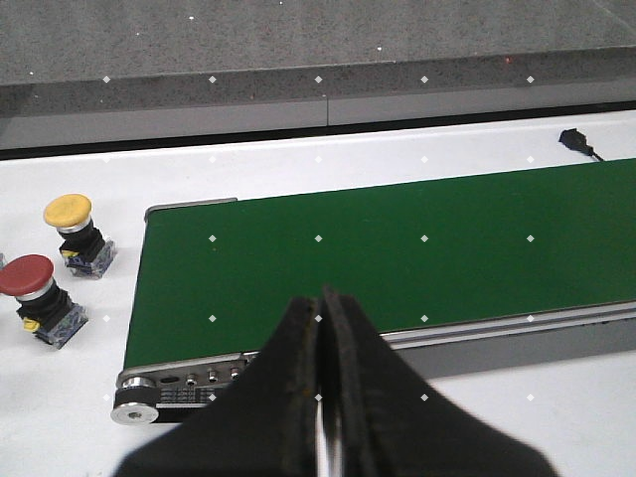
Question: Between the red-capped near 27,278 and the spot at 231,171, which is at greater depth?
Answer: the spot at 231,171

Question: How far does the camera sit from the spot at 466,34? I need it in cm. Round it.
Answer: 60 cm

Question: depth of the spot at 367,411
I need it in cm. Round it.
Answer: 7 cm

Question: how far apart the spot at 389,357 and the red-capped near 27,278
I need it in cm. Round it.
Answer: 36 cm

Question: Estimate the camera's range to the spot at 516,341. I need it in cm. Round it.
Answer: 36 cm

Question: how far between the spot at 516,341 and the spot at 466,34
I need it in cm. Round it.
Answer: 39 cm

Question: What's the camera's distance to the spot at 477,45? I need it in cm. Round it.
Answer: 58 cm

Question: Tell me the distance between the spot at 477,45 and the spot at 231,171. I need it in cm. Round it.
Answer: 32 cm

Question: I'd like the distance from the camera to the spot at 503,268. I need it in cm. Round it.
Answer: 37 cm

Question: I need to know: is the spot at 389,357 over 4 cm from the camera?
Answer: yep

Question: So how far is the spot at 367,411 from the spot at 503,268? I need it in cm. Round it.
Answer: 33 cm

